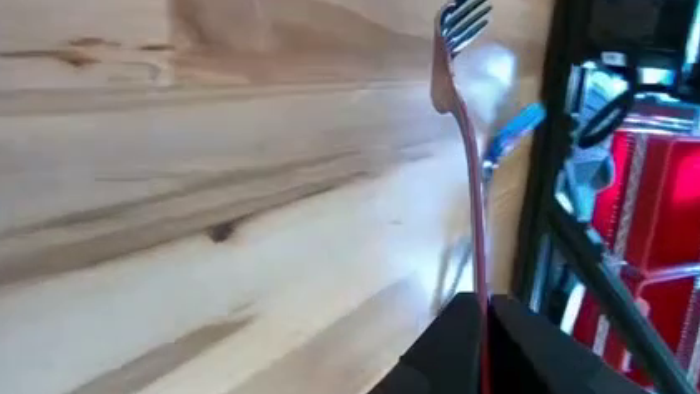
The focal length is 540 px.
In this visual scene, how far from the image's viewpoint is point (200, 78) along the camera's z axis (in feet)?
0.435

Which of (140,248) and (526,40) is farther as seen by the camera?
(526,40)

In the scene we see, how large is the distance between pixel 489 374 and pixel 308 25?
11.2 cm

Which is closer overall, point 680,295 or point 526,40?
point 526,40

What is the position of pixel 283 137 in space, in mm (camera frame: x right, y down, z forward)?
(-18, -17, 160)

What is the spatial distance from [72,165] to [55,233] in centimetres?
1.4

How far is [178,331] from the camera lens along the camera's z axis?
0.469ft

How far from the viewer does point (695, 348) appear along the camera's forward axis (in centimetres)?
261.8

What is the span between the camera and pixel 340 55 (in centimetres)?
17.3

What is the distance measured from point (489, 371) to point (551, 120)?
0.322 meters

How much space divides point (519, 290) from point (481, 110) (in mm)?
187

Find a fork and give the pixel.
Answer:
[448, 82]

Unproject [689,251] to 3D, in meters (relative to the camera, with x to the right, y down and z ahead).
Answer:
(1.706, 0.273, 2.500)

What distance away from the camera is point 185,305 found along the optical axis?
0.468ft

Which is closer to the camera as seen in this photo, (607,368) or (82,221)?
(607,368)

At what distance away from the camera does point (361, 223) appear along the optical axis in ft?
0.678

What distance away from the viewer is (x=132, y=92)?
119mm

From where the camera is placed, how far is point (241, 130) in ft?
0.481
